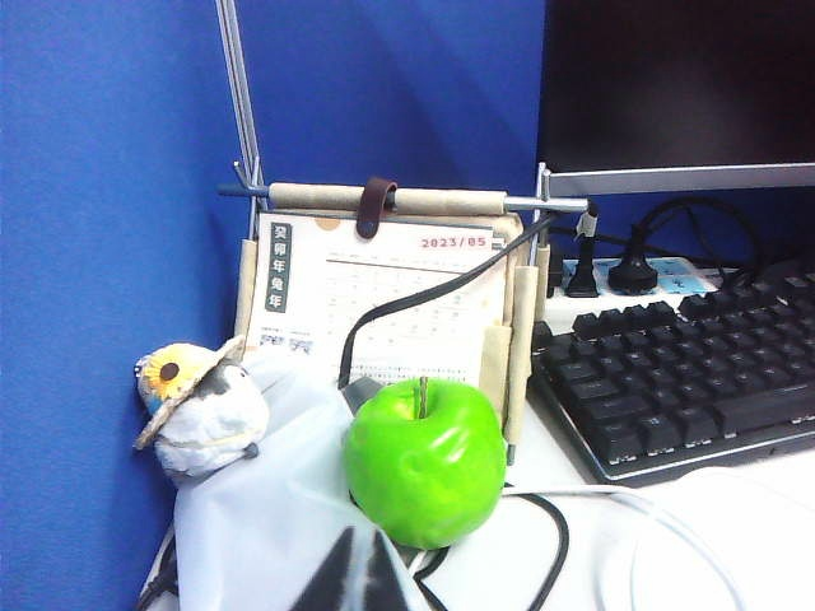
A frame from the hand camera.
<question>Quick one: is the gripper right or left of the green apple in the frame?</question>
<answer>left</answer>
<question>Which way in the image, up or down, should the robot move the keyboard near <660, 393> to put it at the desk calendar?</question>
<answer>up</answer>
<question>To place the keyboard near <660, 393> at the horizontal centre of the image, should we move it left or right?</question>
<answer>left</answer>
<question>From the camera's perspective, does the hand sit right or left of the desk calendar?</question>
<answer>right</answer>
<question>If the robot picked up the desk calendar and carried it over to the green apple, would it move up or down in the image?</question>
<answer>down</answer>
